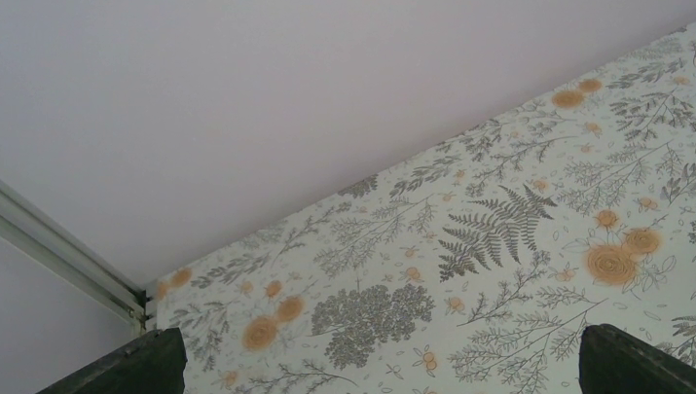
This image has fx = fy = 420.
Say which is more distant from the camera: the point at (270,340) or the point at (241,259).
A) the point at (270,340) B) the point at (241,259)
B) the point at (241,259)
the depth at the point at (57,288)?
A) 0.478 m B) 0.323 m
A) 0.478 m
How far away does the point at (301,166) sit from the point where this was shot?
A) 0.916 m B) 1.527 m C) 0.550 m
C) 0.550 m
